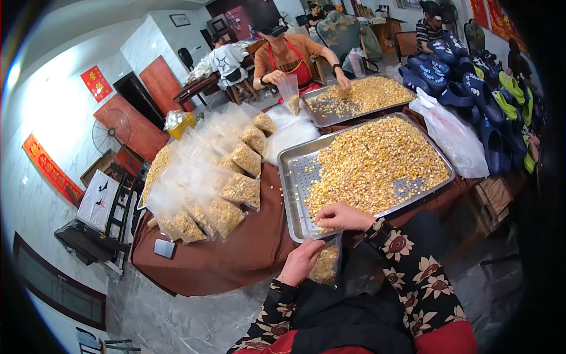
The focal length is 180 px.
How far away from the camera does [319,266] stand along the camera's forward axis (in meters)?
0.471

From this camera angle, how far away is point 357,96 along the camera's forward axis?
864 millimetres

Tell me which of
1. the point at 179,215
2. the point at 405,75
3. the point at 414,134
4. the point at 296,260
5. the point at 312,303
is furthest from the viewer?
the point at 405,75

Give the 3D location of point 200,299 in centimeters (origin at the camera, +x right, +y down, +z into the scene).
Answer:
(-62.1, 107.8, 111.7)

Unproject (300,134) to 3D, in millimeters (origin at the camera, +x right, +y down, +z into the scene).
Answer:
(111, -155, 813)

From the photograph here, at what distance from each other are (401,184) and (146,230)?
123.2 cm

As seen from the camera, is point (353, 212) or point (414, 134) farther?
point (414, 134)

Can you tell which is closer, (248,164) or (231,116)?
(248,164)

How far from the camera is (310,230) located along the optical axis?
1.700 feet

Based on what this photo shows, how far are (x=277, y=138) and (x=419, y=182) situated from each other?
64.8 cm

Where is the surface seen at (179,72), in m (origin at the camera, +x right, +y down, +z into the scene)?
(-2.762, -2.775, 4.159)

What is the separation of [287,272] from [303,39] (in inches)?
48.97

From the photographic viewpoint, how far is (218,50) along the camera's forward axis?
2340 millimetres

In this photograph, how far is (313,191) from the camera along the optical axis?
23.72 inches

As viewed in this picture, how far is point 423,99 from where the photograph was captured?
0.632 metres

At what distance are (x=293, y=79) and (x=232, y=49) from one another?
2.204 metres

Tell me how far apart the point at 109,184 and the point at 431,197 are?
366.6 centimetres

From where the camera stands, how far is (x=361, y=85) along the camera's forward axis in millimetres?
913

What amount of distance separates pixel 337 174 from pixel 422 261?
1.315ft

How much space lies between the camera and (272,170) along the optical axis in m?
0.759

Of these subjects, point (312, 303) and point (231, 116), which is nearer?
point (312, 303)

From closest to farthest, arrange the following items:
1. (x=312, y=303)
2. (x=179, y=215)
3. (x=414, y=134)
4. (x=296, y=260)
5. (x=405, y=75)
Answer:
(x=296, y=260), (x=312, y=303), (x=414, y=134), (x=179, y=215), (x=405, y=75)

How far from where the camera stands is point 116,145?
2.672 m
